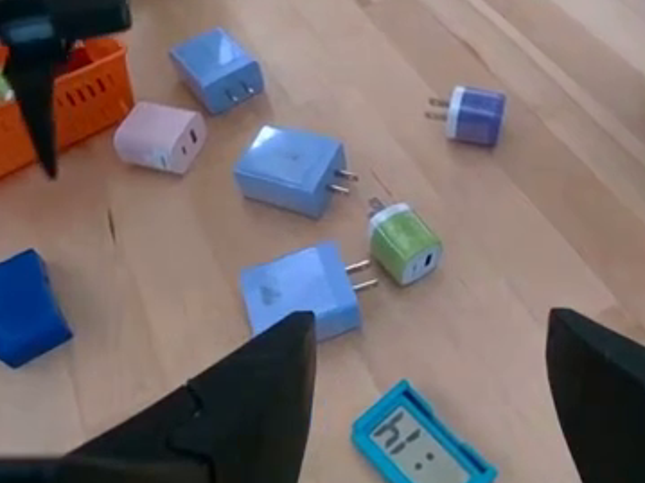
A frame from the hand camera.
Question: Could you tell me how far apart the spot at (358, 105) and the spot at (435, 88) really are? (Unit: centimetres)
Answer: approximately 5.8 centimetres

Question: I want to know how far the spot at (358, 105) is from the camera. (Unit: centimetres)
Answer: approximately 42.2 centimetres

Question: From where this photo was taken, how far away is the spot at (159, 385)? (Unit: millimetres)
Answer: approximately 318 millimetres

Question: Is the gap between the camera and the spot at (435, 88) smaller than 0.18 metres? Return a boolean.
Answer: false

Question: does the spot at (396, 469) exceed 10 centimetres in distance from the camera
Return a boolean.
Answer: true

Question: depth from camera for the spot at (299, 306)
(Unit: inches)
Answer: approximately 12.0 inches

